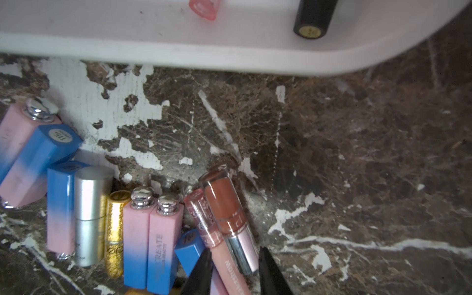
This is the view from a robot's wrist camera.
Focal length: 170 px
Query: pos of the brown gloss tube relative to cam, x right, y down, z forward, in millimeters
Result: (-7, 37, 117)
